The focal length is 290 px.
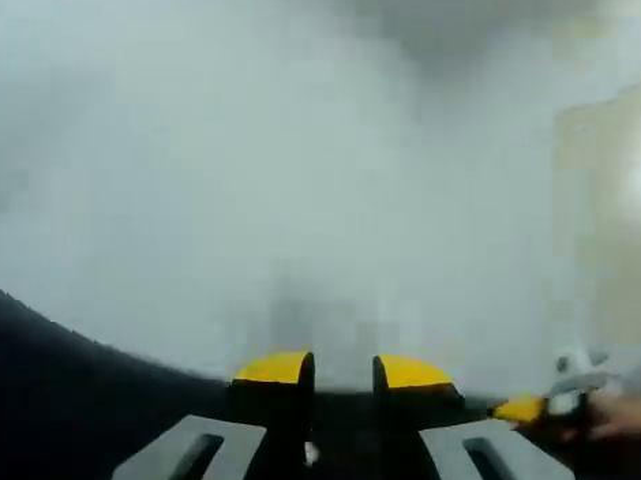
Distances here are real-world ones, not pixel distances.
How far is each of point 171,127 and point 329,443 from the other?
673 millimetres

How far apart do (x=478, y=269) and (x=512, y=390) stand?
0.398m

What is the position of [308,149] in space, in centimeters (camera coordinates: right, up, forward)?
(-3.4, 24.5, 75.9)

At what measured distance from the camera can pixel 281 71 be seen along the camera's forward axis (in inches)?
29.86

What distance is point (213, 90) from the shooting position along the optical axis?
0.635 m

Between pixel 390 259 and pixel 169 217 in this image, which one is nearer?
pixel 169 217

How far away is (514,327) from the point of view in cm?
64.4

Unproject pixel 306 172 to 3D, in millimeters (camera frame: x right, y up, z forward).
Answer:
(-39, 175, 741)

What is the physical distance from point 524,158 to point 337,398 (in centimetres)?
90.2

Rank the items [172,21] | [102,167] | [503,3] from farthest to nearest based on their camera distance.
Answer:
[503,3] → [172,21] → [102,167]

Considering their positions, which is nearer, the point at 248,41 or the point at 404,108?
the point at 248,41

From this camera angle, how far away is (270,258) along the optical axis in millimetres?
649

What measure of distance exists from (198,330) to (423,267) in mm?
700

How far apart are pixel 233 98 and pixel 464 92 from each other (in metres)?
0.986

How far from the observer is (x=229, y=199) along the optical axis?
621 mm

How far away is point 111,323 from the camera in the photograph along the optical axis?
0.440 m

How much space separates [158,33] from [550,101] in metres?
1.271

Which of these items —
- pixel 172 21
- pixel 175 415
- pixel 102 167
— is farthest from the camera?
pixel 172 21

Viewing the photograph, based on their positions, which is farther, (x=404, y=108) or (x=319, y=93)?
(x=404, y=108)

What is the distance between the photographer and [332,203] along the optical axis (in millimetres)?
764

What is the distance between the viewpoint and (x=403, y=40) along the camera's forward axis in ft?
3.859

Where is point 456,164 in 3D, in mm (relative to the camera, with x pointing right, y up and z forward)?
(518, 287, 995)

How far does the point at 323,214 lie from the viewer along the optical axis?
2.446 ft
